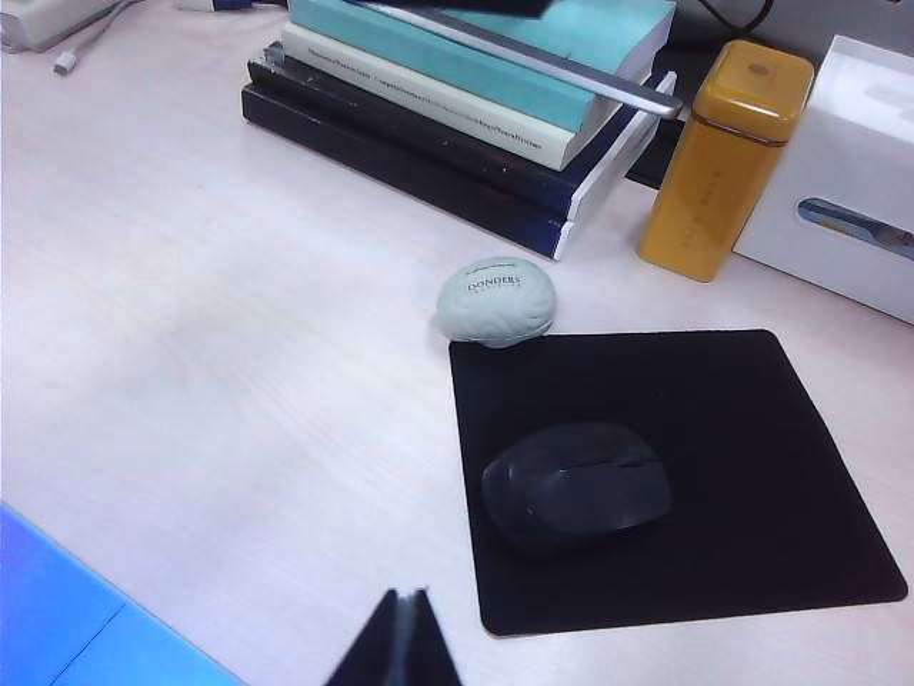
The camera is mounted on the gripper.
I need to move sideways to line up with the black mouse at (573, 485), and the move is 6 cm to the right.
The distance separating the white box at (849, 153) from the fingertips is 43 cm.
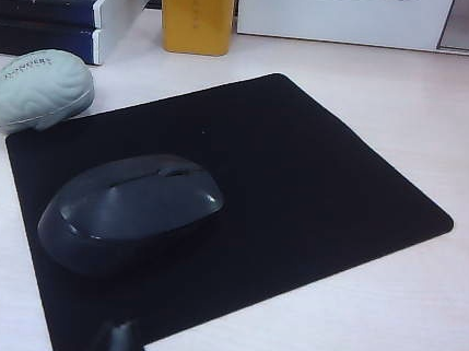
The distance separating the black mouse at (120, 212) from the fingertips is 15 cm.
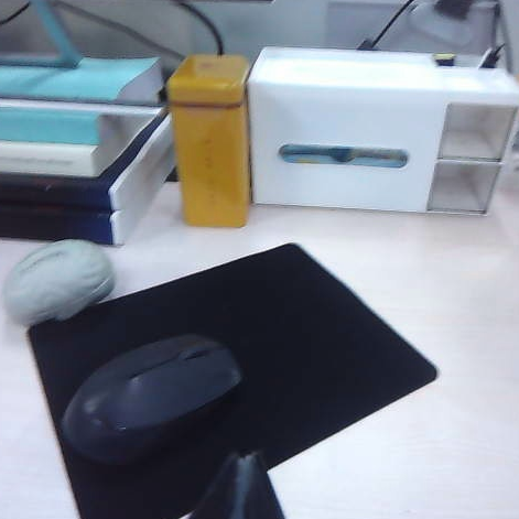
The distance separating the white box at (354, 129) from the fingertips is 39 cm.
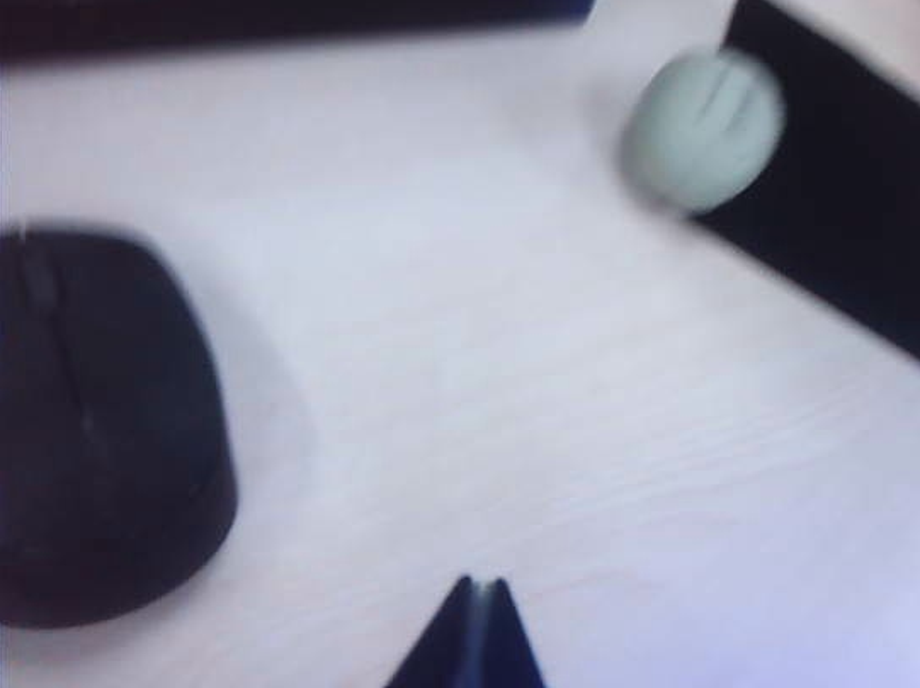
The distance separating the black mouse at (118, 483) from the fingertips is 11 cm.
